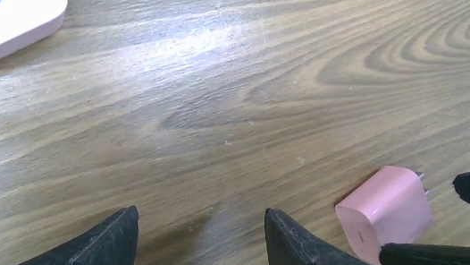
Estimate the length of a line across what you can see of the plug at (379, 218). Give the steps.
True size ≈ 5.2 cm
Endpoints: (349, 244), (421, 185)
Size in the image = √((421 - 349)² + (244 - 185)²) = 93 px
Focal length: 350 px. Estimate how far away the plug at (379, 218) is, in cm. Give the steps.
Distance from the camera = focal length × true size / size in the image = 350 × 5.2 / 93 = 19.6 cm
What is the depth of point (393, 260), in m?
0.151
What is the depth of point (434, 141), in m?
0.232
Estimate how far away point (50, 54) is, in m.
0.137
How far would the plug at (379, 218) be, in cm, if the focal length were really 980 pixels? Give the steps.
Distance from the camera = focal length × true size / size in the image = 980 × 5.2 / 93 = 54.8 cm
